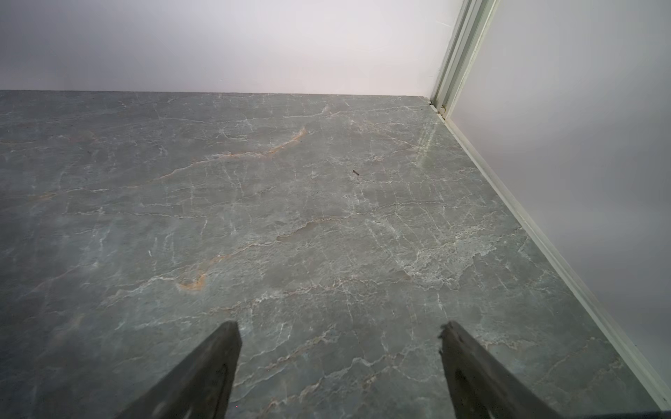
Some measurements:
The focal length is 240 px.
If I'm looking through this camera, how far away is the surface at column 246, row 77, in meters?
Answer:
around 0.370 meters
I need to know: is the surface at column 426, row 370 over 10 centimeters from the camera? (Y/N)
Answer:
Y
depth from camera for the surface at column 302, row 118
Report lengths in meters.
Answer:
around 0.352 meters
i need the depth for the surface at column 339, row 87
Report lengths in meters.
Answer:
around 0.404 meters
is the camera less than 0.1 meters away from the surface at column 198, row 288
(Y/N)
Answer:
N
